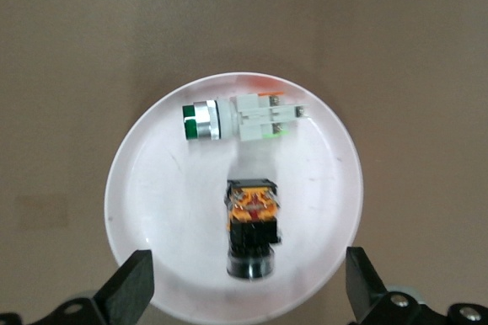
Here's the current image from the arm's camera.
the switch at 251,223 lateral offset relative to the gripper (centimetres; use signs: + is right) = -0.4
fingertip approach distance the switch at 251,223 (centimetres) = 5.9
